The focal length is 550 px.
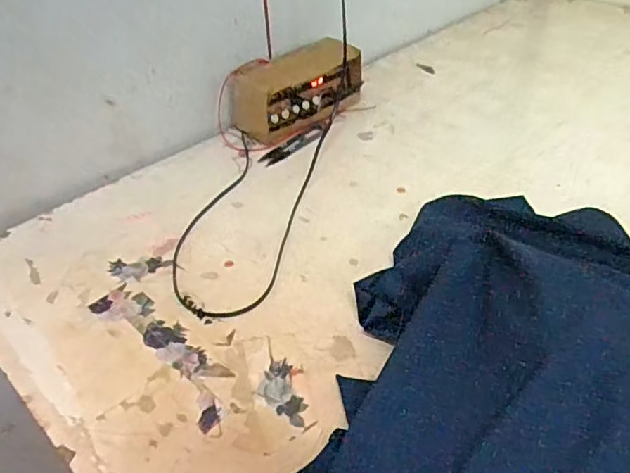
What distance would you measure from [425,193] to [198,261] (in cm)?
26.4

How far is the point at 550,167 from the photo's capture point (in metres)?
0.652

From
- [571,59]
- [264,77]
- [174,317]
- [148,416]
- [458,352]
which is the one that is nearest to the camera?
[458,352]

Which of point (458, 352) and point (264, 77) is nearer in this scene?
point (458, 352)

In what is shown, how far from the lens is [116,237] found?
0.589 m

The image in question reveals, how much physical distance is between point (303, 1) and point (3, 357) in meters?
0.564

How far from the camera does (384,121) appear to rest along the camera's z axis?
0.748 meters

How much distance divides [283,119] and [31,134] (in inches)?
11.28

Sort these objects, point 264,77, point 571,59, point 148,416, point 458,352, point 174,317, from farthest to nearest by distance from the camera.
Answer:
point 571,59, point 264,77, point 174,317, point 148,416, point 458,352

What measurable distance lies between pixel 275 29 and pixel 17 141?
0.344 meters

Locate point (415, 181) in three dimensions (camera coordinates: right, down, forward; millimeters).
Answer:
(119, -66, 642)

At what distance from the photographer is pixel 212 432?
1.366 feet

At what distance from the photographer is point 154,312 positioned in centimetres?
50.7

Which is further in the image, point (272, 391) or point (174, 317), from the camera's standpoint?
point (174, 317)

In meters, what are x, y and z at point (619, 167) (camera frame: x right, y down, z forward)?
(0.377, -0.086, 0.652)

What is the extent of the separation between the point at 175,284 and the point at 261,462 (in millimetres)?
201

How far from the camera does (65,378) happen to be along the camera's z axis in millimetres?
459

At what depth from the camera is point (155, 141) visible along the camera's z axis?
0.695 metres

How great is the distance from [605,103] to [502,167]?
240mm

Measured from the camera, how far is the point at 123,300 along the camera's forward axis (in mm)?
517

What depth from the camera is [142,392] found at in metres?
0.446

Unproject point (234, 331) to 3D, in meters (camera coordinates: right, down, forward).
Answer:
(-0.071, 0.084, 0.487)

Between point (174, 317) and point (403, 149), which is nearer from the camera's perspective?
point (174, 317)
